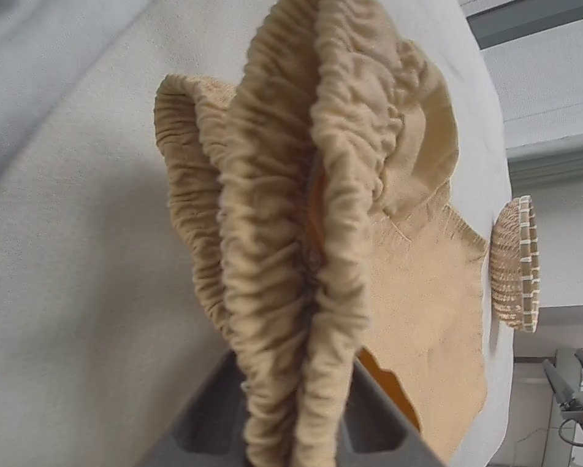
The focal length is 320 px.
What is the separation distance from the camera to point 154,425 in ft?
0.330

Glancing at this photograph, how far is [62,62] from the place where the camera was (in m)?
0.069

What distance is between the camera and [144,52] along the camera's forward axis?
0.322 ft

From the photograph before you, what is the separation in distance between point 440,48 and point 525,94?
1285 millimetres

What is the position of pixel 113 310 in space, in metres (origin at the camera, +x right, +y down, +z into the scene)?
(-0.056, 0.026, 0.093)

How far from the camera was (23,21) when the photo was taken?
0.185 ft

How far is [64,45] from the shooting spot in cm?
6.8

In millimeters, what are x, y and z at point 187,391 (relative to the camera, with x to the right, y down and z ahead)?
(-37, 59, 111)

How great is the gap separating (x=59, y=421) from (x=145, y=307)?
0.046m

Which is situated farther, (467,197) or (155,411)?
(467,197)

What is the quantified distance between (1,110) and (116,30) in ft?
0.170

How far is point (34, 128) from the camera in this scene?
0.070 meters

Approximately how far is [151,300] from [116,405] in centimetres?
3.7

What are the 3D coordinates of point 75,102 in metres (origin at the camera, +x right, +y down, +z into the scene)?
(-0.069, -0.039, 0.082)

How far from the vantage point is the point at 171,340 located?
108 mm

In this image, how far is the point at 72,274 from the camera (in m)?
0.084

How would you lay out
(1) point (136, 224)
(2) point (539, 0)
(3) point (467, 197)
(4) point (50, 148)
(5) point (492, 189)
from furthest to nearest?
(2) point (539, 0) > (5) point (492, 189) > (3) point (467, 197) > (1) point (136, 224) > (4) point (50, 148)

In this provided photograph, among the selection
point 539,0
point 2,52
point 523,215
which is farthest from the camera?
point 539,0

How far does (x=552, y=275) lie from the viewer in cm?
156.0

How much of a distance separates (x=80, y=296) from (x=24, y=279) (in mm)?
17

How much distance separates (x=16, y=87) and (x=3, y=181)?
2.7 centimetres

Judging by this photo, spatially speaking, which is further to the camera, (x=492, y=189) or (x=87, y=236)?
(x=492, y=189)
